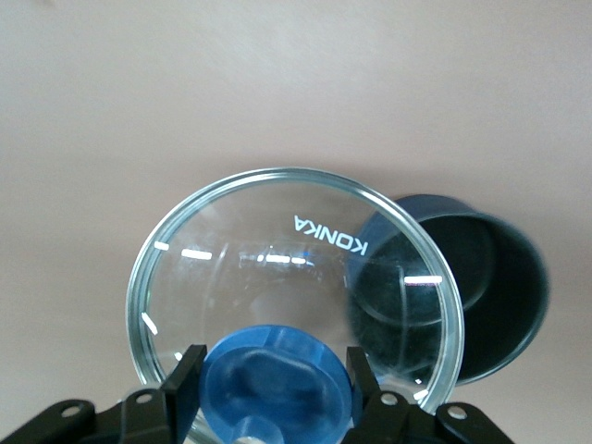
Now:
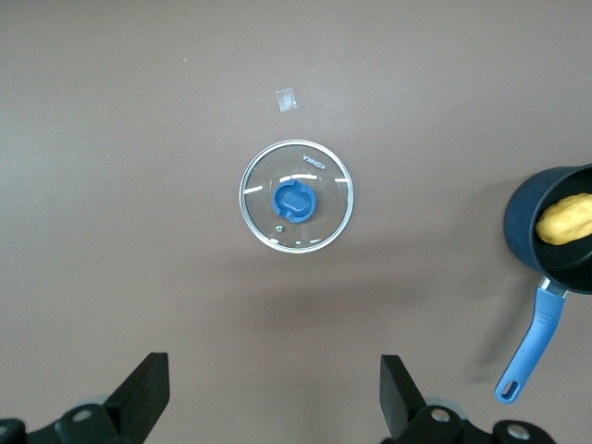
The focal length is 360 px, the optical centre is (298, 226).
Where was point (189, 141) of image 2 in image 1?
out of view
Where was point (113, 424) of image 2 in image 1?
on the gripper
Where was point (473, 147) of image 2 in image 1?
[314, 146]
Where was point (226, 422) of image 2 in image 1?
out of view
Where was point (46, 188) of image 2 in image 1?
out of view
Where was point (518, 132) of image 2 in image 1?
[383, 138]
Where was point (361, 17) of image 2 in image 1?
out of view
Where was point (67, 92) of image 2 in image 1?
out of view
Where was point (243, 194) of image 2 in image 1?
out of view
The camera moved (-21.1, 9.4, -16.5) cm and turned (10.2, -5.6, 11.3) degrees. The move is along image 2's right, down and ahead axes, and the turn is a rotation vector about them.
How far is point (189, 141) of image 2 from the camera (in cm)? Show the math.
Match in image 1: out of view, so can't triangulate
Estimated depth ≈ 53.5 cm
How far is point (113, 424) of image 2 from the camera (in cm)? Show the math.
Match in image 1: it moves with the camera, so can't triangulate
Estimated depth ≈ 10.3 cm
